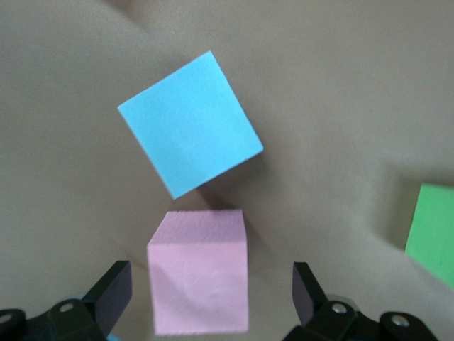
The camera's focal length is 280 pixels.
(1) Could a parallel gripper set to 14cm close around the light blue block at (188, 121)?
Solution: yes
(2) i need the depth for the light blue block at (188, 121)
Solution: 14.7cm
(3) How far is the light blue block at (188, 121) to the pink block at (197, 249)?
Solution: 7.5cm
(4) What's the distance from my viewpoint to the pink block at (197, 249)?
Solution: 16.4cm
